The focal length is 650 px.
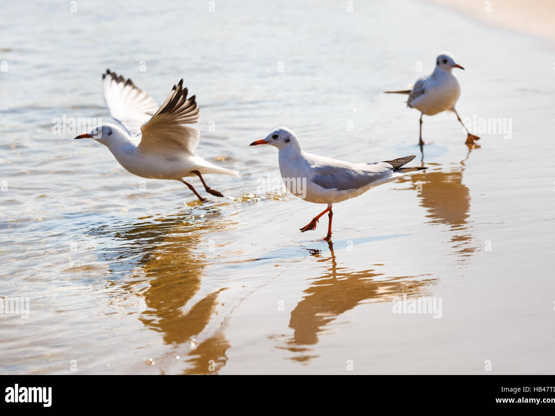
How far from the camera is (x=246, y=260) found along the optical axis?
17.5 feet

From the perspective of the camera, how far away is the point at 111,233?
656 centimetres

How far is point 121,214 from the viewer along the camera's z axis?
7261mm

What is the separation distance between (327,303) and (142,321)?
1241 mm

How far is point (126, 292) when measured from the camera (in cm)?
487

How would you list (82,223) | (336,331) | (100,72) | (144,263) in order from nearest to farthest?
1. (336,331)
2. (144,263)
3. (82,223)
4. (100,72)

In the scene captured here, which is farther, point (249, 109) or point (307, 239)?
point (249, 109)

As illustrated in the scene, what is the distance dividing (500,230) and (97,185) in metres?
5.05

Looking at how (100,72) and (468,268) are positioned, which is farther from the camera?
(100,72)

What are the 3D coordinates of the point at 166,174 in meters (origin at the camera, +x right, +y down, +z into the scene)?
(-1.26, -0.38, 7.38)

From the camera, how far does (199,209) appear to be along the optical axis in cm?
735

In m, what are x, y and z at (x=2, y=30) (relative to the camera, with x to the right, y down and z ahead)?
(-8.13, -5.25, 19.19)

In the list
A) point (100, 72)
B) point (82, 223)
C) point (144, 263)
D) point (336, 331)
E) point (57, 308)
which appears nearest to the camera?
point (336, 331)

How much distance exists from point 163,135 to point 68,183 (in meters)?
1.86

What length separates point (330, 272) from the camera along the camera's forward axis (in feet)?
16.1

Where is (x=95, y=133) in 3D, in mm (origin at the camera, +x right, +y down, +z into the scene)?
(-2018, -830, 7192)

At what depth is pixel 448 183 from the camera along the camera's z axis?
6923mm

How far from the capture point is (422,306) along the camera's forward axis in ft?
13.5

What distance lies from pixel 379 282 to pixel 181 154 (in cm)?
355

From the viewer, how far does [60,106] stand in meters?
12.0

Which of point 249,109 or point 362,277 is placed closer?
point 362,277
